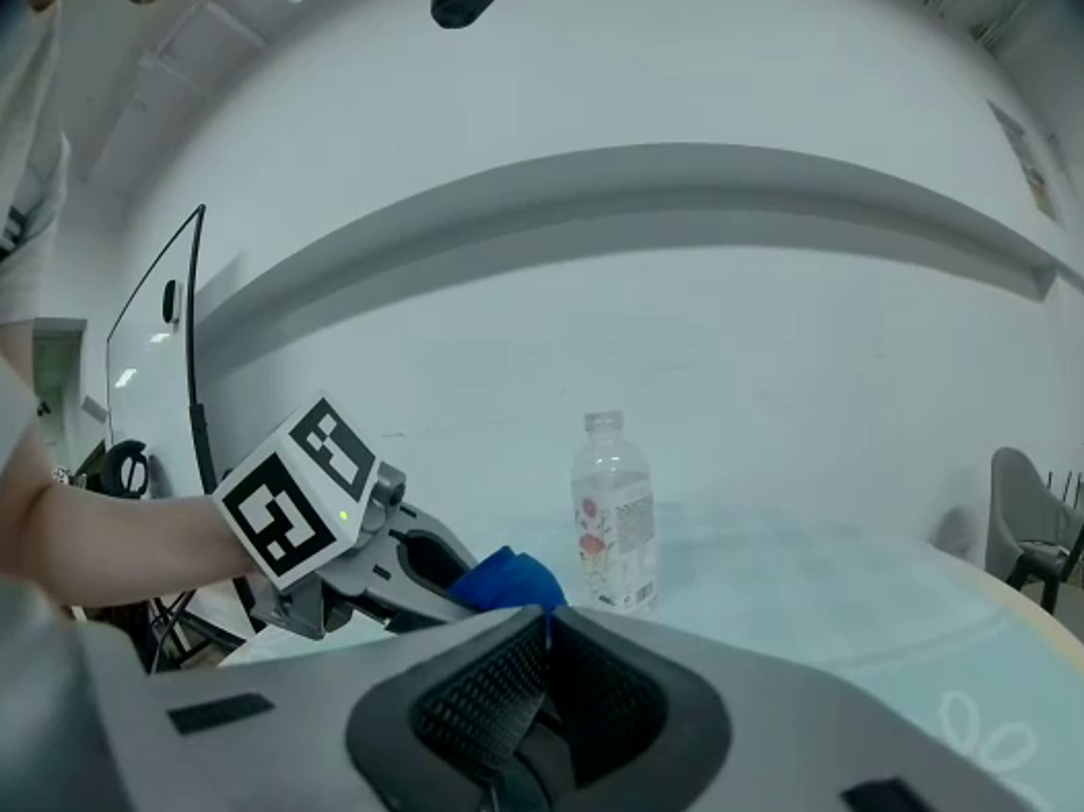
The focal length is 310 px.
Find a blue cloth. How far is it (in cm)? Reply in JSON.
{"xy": [505, 580], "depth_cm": 20.2}
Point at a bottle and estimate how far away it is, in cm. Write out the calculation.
Location: (611, 472)
Edge pixels: (576, 517), (652, 510)
Span in the image = sqrt((652 - 576)**2 + (517 - 510)**2) = 76 px
Real span ~ 7.8 cm
Distance from the camera = focal length * real span / span in the image = 310 * 7.8 / 76 = 31.8 cm
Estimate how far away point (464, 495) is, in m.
0.750
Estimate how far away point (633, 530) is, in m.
0.298
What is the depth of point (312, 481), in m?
0.122
